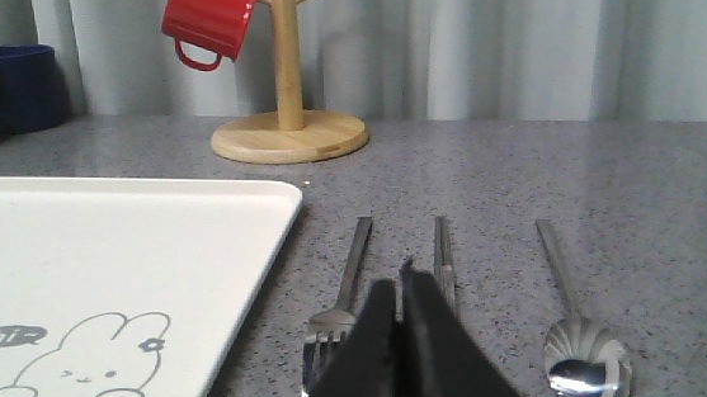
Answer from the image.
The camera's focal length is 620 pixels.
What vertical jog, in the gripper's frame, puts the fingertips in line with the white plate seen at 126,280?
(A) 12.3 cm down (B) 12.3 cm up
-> A
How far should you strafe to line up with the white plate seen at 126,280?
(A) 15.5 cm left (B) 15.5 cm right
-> A
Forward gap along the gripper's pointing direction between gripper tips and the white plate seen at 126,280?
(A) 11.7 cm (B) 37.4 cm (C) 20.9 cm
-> C
